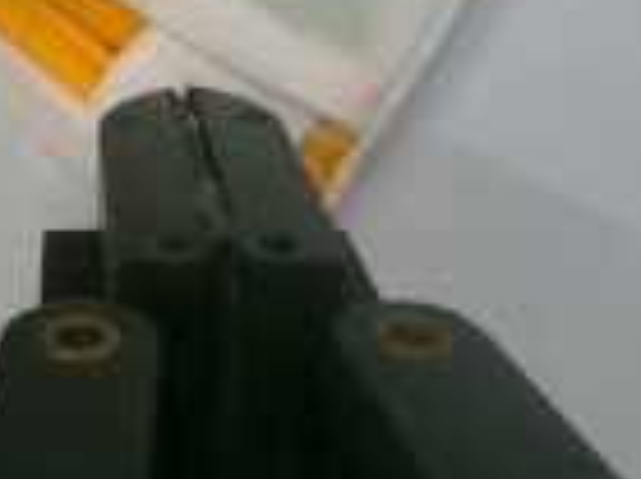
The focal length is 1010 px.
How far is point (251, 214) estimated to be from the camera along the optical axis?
7.4cm

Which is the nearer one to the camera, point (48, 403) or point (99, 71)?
point (48, 403)

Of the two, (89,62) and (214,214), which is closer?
(214,214)

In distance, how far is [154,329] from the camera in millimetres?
63

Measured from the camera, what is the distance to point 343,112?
107mm

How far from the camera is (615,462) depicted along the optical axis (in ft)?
0.336

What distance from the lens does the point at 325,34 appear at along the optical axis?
111mm

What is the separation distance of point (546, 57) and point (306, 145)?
0.027m

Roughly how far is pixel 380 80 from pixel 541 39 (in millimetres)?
18

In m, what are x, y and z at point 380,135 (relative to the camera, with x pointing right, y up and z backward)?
(0.006, 0.011, -0.108)

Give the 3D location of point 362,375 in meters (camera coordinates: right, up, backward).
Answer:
(0.002, -0.008, -0.064)

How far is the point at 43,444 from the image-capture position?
0.054 metres

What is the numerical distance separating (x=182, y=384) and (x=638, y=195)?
5.6 centimetres

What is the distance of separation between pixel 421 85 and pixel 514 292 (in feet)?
0.077

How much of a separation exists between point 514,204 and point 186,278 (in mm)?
50

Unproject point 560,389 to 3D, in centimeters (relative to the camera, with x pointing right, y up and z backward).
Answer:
(2.2, -1.4, -10.4)

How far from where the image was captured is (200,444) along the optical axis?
7.3cm

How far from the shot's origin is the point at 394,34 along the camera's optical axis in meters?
0.111

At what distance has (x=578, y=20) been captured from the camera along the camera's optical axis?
11.2 centimetres

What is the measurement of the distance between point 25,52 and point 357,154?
1.67 inches

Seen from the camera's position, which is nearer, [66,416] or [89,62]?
[66,416]
